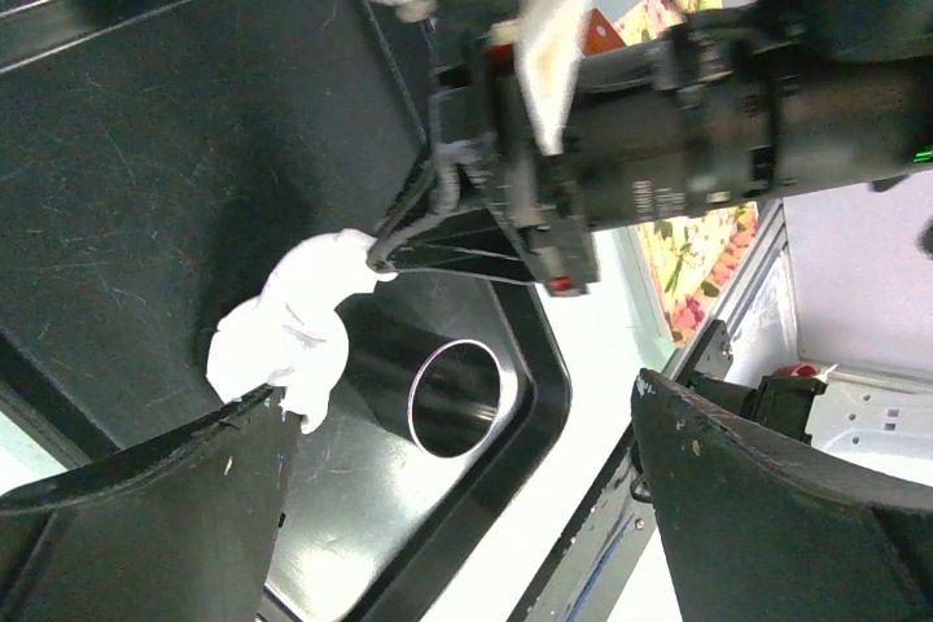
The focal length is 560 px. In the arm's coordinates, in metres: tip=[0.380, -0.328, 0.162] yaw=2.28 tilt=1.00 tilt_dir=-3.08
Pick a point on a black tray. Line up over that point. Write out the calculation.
Black tray: pixel (138, 162)
Where the gripper would land: (265, 327)
Offset right in the picture ≈ -0.041 m
Offset up in the picture ≈ 0.069 m
Picture right, in the arm's axes = (cos(yaw), sin(yaw)) = (cos(2.28), sin(2.28)) = (-0.651, 0.759)
Picture up, in the arm's axes = (-sin(yaw), cos(yaw)) = (-0.759, -0.651)
Move = offset right × picture right + offset up × picture up = -0.041 × (-0.651, 0.759) + 0.069 × (-0.759, -0.651) = (-0.026, -0.076) m
New position = tip + move = (0.380, -0.328) + (-0.026, -0.076) = (0.354, -0.404) m
Distance to move = √((-0.026)² + (-0.076)²) = 0.080 m
Lined up already (within 0.02 m)? 0.080 ≥ 0.02, so no
